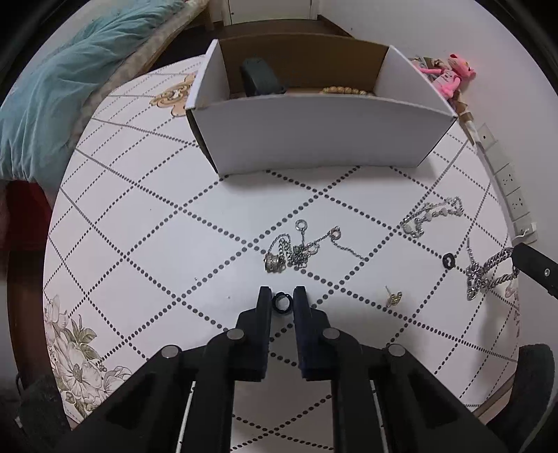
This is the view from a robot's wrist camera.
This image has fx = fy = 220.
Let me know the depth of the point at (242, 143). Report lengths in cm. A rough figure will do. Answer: 13
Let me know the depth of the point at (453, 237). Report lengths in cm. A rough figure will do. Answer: 14
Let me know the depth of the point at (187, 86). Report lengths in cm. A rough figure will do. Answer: 21
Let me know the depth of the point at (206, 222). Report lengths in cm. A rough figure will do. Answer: 15
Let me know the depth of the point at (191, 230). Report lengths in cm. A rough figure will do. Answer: 15
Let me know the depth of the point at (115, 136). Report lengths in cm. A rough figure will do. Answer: 18
